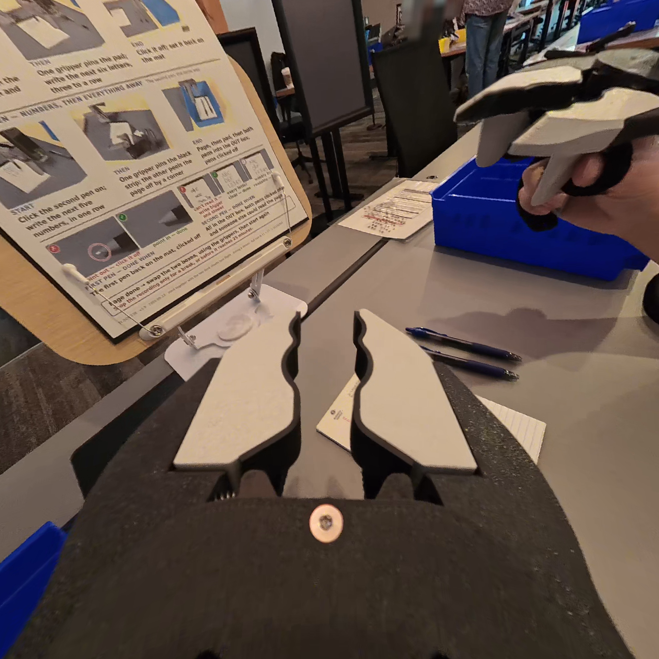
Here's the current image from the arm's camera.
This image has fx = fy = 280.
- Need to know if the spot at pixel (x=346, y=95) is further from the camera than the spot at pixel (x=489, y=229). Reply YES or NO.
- YES
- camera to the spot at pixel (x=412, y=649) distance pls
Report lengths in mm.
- Approx. 37 mm
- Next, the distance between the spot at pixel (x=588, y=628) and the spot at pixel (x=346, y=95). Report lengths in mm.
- Approx. 1055 mm
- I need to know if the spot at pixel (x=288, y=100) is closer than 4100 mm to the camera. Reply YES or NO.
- YES
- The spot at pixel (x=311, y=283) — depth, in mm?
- Approx. 540 mm
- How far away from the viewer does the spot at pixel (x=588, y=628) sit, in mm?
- Approx. 42 mm
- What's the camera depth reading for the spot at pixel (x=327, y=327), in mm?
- Approx. 442 mm
